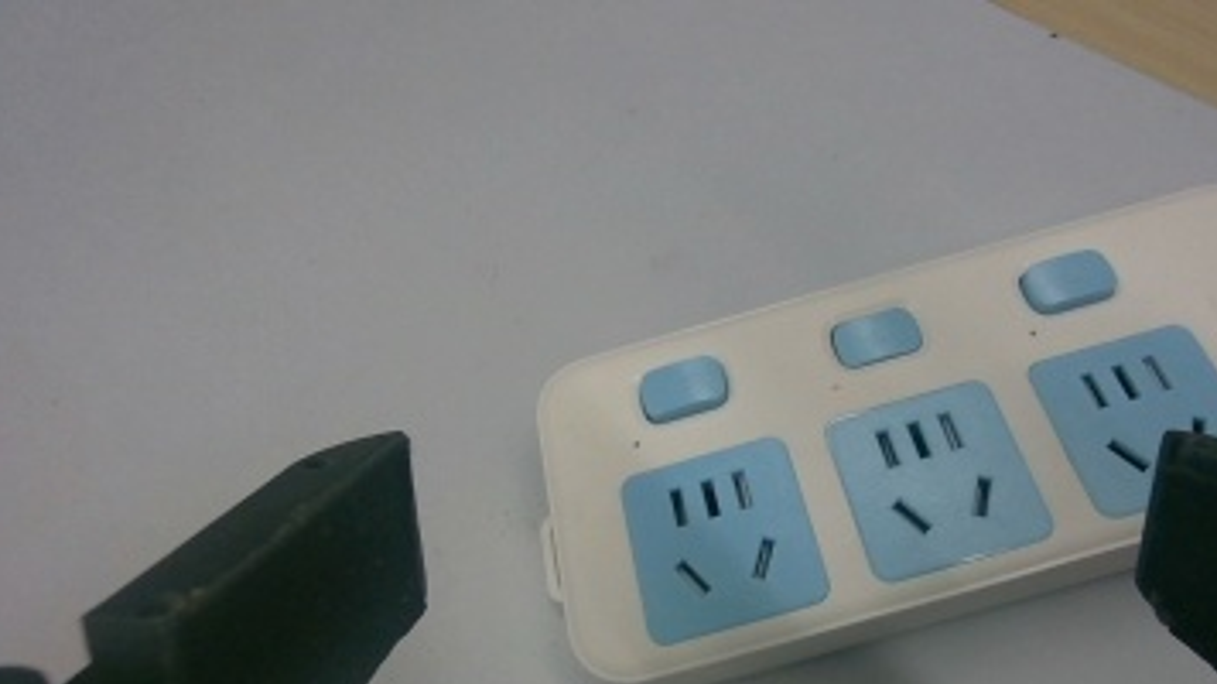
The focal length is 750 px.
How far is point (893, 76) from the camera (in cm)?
23.4
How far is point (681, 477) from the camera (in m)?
0.148
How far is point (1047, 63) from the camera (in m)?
0.228
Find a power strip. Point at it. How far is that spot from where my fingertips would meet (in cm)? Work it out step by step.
Where the fingertips would meet: pixel (772, 453), depth ≈ 11.2 cm
Power strip: pixel (948, 463), depth ≈ 14.2 cm
Forward = object depth - fingertip depth = 14.2 - 11.2 = 3.0 cm
Right of the fingertips ≈ 3.6 cm
Down from the fingertips ≈ 0.4 cm
Total distance = √(forward² + right² + down²) = √(3.0² + 3.6² + 0.4²) = 4.7 cm
